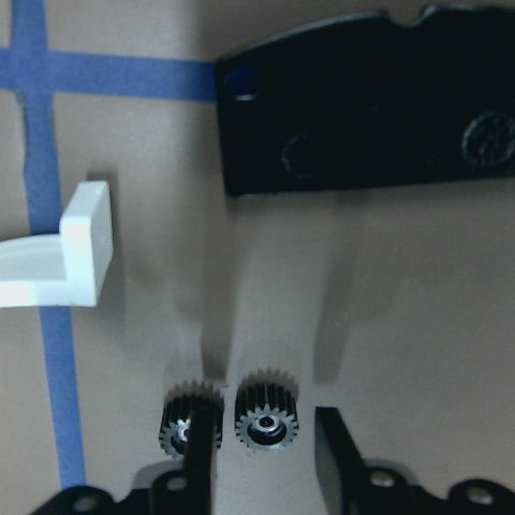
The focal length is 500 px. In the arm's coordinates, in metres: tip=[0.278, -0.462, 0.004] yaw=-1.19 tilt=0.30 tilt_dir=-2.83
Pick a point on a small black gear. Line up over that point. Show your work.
Small black gear: pixel (267, 424)
Where the gripper would land: (263, 421)
Gap right in the image ≈ 0.002 m
Gap up in the image ≈ -0.002 m
Image right, in the arm's axes = (cos(yaw), sin(yaw)) = (cos(-1.19), sin(-1.19)) = (0.372, -0.928)
Image up, in the arm's axes = (-sin(yaw), cos(yaw)) = (0.928, 0.372)
Move = gap right × image right + gap up × image up = 0.002 × (0.372, -0.928) + (-0.002) × (0.928, 0.372) = (-0.001, -0.003) m
Goal = tip + move = (0.278, -0.462) + (-0.001, -0.003) = (0.277, -0.465) m
Distance to move = √((-0.001)² + (-0.003)²) = 0.003 m
Lined up before moving (within 0.02 m)? 0.003 < 0.02, so yes
